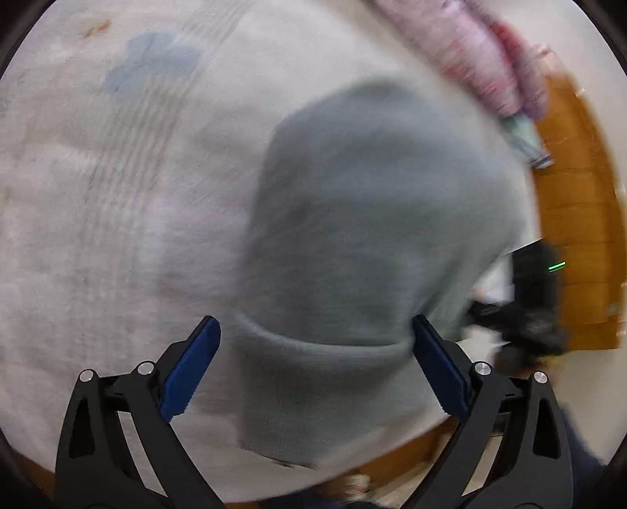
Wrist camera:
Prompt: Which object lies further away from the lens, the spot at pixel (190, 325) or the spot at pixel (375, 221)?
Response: spot at pixel (190, 325)

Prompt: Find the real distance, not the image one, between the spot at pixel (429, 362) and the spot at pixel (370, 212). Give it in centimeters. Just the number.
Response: 6.8

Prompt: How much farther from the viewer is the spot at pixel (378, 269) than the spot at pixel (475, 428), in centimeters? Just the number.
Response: 5.7

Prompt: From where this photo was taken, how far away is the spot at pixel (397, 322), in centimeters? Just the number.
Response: 9.6

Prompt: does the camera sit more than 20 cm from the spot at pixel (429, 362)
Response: No

